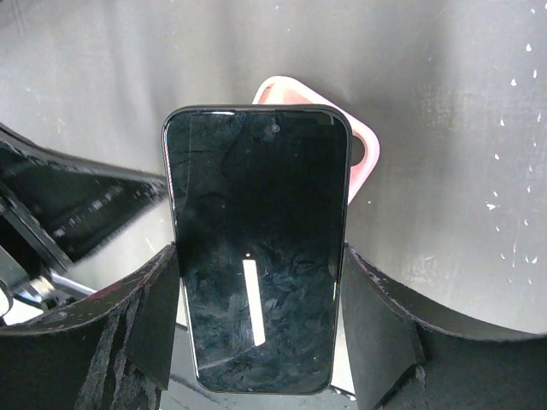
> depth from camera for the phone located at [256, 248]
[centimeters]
13.8 centimeters
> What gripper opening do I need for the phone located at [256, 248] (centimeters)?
6.9 centimeters
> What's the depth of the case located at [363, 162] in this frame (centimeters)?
17.2 centimeters
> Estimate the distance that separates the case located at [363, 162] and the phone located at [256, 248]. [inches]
2.9 inches
